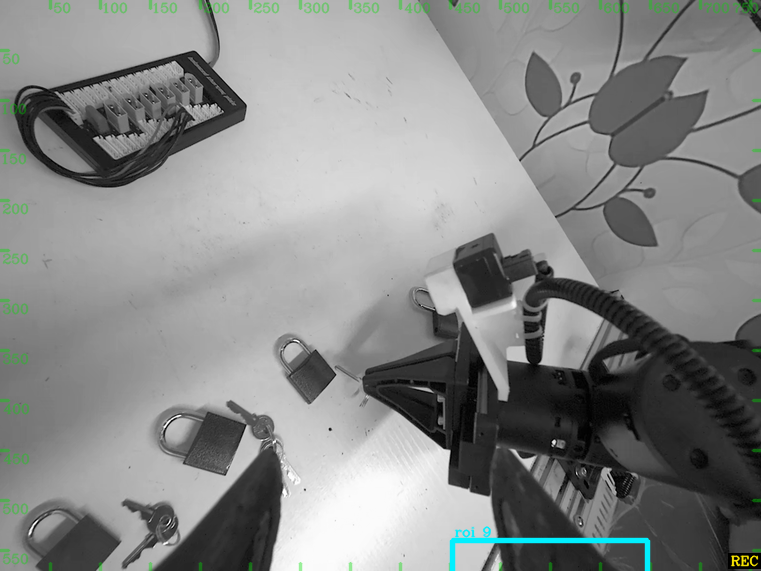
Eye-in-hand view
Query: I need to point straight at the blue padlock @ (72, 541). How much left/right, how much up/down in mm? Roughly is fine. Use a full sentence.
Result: Depth aside, aligning with the blue padlock @ (72, 541) needs a move of 171 millimeters to the left and 106 millimeters down.
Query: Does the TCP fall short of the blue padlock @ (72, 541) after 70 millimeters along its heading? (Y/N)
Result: N
